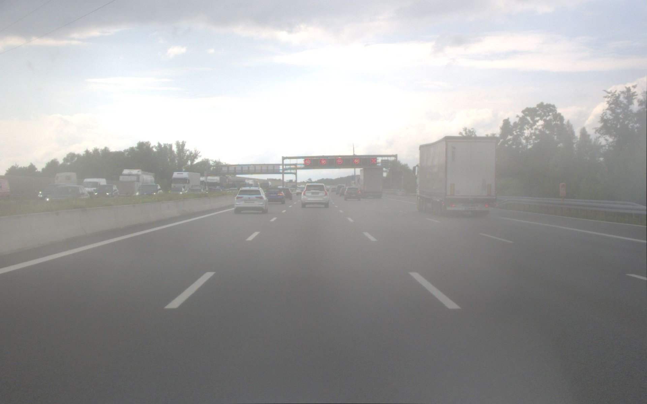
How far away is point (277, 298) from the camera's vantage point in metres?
15.3

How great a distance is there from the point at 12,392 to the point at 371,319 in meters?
5.25

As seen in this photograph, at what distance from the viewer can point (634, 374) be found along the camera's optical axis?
9.32 m

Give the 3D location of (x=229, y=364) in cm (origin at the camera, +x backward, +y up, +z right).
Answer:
(-976, -140, -78)

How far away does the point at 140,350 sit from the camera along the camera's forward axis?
1056 cm

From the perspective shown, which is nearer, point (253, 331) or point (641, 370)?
point (641, 370)

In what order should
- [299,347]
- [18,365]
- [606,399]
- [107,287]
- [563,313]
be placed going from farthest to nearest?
[107,287], [563,313], [299,347], [18,365], [606,399]

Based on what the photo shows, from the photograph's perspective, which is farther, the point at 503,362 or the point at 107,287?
the point at 107,287

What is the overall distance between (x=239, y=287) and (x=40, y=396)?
8.85m

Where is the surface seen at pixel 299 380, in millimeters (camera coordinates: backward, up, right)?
(-8973, -1409, -169)

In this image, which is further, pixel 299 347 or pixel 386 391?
pixel 299 347

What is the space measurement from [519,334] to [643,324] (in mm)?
1711

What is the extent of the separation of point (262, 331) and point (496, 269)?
9660 millimetres

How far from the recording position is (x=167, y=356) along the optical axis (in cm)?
1020

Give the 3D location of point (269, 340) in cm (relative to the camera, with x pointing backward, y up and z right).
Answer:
(-1128, -139, -51)

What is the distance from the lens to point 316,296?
15760mm

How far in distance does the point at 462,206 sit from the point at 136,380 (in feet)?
156

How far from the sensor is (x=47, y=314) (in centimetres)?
1351

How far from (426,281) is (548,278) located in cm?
215

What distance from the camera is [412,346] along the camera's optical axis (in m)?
10.9

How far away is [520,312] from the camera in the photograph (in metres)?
13.9

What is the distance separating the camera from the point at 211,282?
58.5ft

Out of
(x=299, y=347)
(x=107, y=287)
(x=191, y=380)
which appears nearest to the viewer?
(x=191, y=380)
